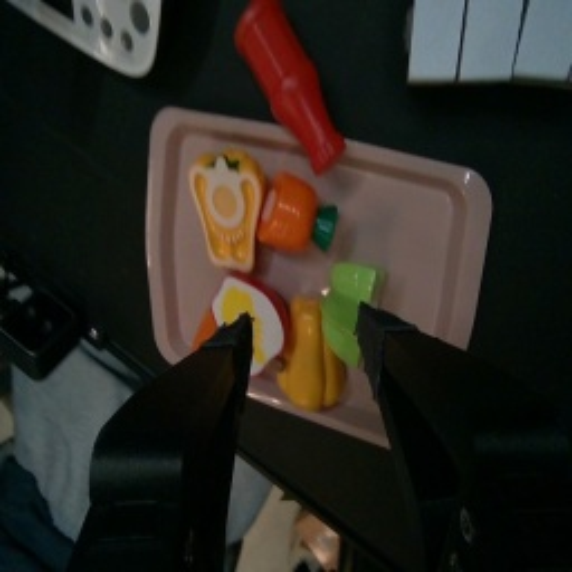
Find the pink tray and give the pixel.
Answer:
(436, 224)

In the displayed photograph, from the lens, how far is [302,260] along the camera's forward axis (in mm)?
268

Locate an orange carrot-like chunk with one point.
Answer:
(287, 215)
